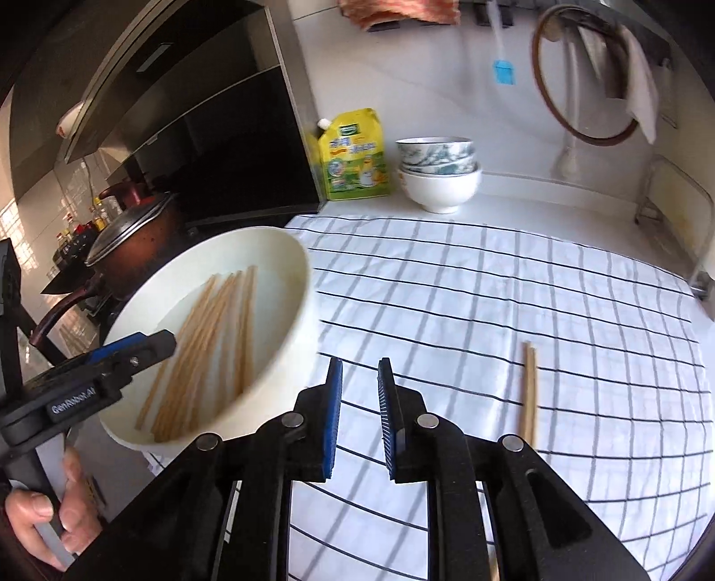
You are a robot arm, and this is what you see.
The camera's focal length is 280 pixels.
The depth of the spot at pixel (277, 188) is 50 cm.
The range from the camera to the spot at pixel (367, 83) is 37 cm.
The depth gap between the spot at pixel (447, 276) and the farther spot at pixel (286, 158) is 14 cm.
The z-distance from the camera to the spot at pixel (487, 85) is 31 cm.
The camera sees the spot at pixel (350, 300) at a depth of 31 cm.
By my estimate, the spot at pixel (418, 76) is 34 cm from the camera.
